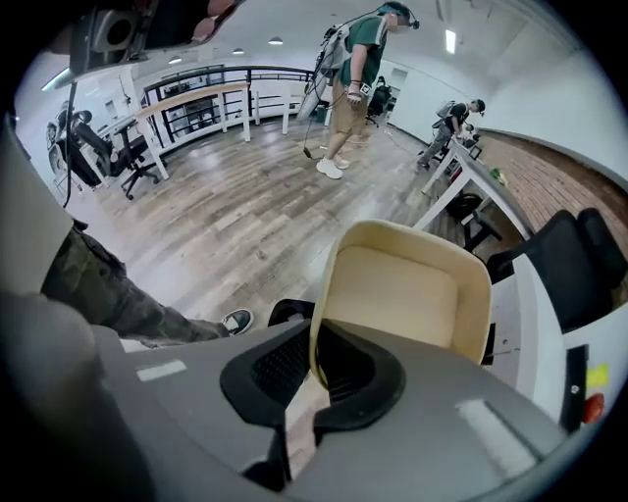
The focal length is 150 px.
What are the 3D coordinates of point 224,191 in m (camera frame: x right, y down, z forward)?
(-0.784, -0.475, 1.117)

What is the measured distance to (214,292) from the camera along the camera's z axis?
2.355 ft

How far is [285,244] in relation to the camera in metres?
0.955

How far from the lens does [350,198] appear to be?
1.321 m

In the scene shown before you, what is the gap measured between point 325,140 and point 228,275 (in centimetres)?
229.8

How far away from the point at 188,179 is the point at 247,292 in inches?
52.53

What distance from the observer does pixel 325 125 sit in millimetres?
2497

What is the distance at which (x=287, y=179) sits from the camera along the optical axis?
1.317 m

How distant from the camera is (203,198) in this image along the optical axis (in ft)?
3.429

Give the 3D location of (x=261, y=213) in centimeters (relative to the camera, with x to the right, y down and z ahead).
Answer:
(-40.3, -25.1, 105.7)

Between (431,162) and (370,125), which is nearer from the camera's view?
(431,162)

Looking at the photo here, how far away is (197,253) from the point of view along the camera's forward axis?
809 mm

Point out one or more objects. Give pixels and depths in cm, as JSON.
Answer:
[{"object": "shallow tan container", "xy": [397, 295], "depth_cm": 15.1}]

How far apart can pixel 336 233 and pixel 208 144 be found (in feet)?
7.087

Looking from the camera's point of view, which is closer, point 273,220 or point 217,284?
point 217,284

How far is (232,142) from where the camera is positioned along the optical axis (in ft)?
5.322

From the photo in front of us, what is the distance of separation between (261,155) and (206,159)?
2.180 feet

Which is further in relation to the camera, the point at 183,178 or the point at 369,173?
the point at 369,173
